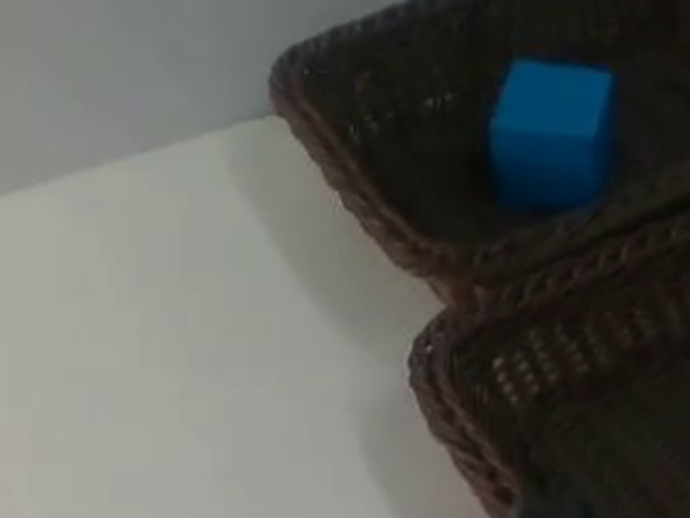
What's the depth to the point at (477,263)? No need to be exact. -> 62 centimeters
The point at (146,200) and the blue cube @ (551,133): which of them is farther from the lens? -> the point at (146,200)
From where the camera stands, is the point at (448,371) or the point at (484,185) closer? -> the point at (448,371)
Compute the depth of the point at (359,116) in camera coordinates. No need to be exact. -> 76 centimeters
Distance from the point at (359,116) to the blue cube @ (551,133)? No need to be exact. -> 12 centimeters
